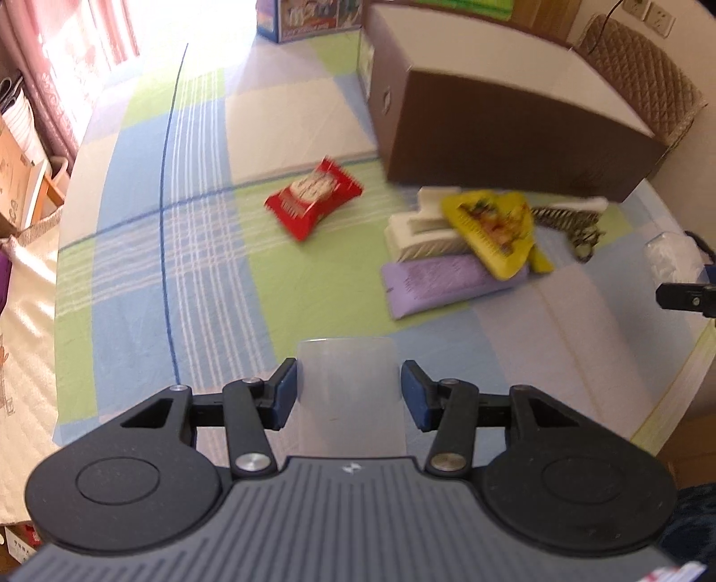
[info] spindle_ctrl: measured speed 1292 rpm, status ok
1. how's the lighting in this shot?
it's fairly bright, with the strongest light washing out the top left near the curtain.
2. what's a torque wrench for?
it tightens a bolt or nut to a set amount of torque.
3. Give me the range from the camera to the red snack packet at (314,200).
25.4 cm
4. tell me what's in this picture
a black gripper with pale fingertips is over a table with a checked cloth, where a few small items and wrappers sit near a brown open box.
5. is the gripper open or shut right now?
it looks closed, with the pale fingertips together.
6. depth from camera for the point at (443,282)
23.5 cm
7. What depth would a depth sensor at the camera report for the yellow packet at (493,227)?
23.6 cm
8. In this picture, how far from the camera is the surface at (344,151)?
31.6 cm
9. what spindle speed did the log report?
1292 rpm
